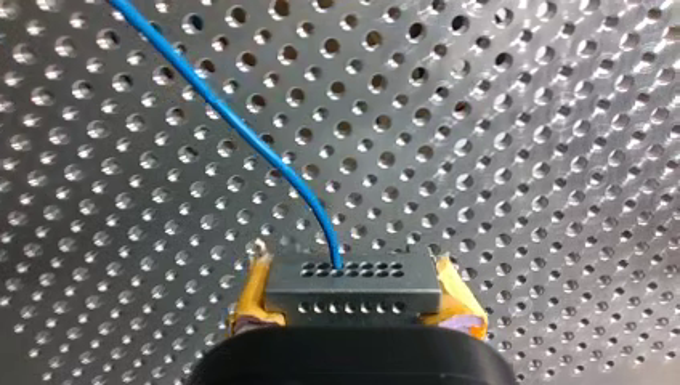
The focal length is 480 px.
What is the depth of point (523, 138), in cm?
25.1
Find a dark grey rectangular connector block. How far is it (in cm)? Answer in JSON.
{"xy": [384, 291], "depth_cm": 11.2}
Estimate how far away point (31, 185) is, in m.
0.253
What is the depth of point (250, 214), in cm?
26.7
